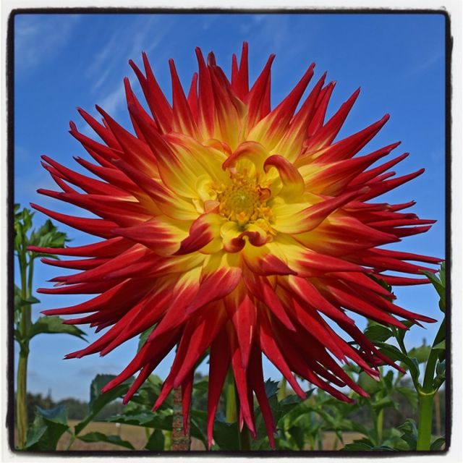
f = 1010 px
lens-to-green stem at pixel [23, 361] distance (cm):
62.3
